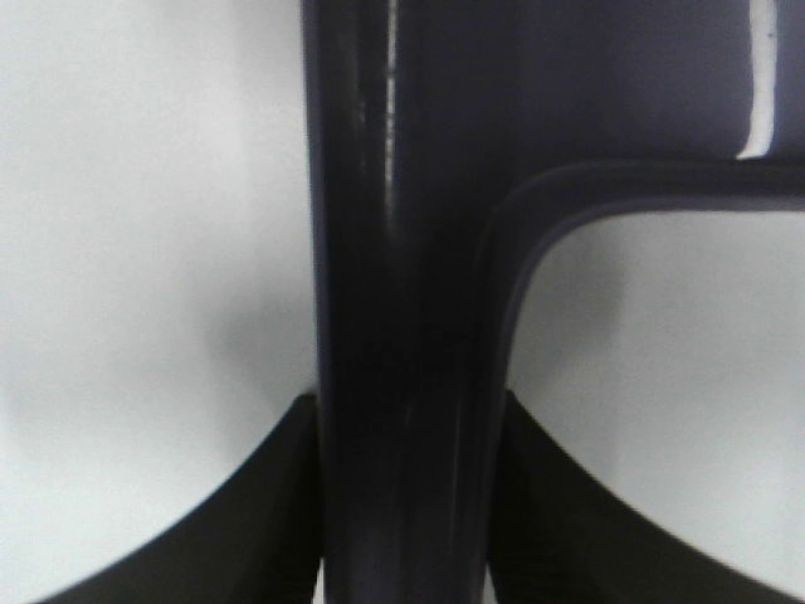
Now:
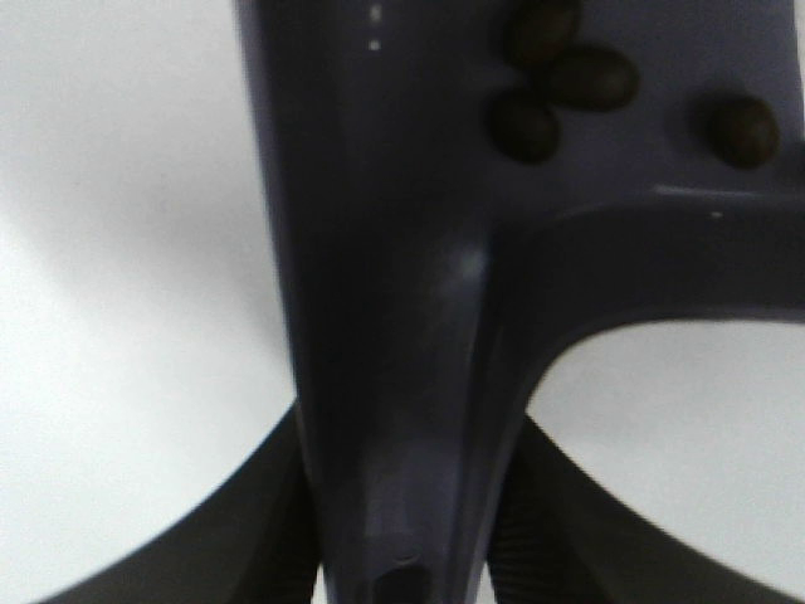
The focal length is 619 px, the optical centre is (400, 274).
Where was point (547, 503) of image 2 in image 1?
on the gripper
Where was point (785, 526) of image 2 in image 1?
out of view
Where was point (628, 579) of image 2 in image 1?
on the gripper
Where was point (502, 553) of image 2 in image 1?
on the gripper
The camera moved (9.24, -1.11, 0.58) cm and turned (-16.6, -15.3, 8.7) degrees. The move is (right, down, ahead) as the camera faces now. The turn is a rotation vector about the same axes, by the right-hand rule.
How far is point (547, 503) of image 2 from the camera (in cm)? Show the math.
In image 1: it moves with the camera, so can't triangulate
Estimated depth ≈ 8.2 cm
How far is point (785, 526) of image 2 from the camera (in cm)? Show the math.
In image 1: out of view, so can't triangulate
Estimated depth ≈ 16.3 cm
